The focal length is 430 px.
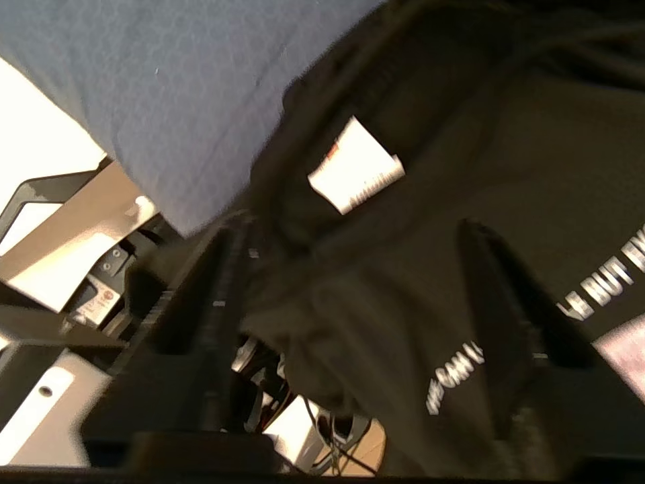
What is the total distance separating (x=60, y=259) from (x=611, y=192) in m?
0.584

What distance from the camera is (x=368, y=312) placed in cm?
18.7

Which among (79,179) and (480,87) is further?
(79,179)

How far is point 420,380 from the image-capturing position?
189mm

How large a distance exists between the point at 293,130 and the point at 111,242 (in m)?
0.440

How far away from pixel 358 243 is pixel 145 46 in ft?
0.384

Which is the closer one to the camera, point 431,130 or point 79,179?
point 431,130

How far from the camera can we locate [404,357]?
7.43 inches

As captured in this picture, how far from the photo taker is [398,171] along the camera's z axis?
172 millimetres

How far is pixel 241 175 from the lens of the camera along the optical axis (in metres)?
0.189

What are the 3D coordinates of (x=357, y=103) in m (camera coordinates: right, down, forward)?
(0.013, -0.052, 0.164)

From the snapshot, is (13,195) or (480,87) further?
(13,195)

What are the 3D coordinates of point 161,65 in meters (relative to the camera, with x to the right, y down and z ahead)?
(-0.065, -0.071, 0.174)

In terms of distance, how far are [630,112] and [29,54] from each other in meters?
0.238

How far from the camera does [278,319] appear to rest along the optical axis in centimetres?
20.3

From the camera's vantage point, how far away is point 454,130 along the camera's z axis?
0.167m

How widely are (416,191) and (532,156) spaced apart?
0.044 metres

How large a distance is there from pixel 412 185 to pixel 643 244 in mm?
82

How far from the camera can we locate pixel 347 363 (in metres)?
0.204

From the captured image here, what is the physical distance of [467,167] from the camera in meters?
0.170

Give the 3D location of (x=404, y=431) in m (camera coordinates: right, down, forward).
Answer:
(0.038, 0.089, 0.203)
